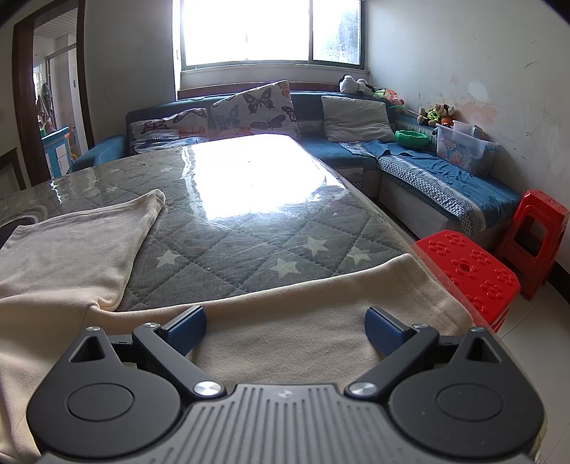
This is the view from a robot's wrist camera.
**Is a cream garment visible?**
Yes

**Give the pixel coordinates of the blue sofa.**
(428, 167)

